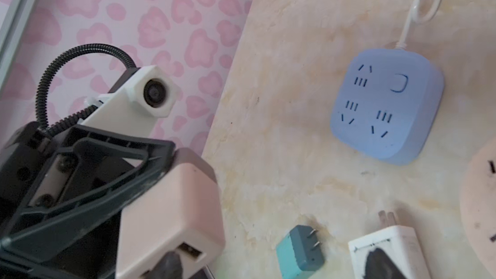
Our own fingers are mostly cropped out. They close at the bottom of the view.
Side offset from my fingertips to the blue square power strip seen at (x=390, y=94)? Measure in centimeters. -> Probably 11 centimeters right.
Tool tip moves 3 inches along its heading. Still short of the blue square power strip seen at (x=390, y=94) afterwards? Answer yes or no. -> Yes
